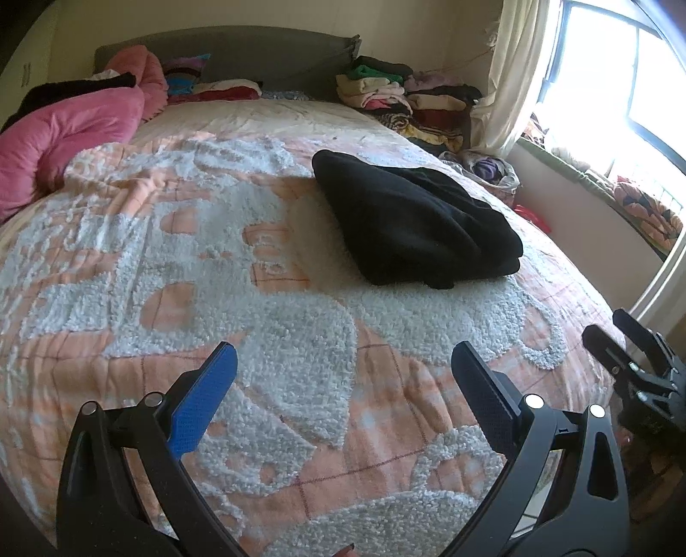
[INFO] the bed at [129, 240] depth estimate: 20 cm
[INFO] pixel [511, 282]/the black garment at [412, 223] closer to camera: the black garment at [412, 223]
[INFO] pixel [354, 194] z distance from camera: 24 cm
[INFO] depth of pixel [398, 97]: 140 cm
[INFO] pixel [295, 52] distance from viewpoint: 141 cm
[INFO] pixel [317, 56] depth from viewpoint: 148 cm
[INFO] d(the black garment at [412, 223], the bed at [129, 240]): 27 cm
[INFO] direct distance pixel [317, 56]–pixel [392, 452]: 220 cm
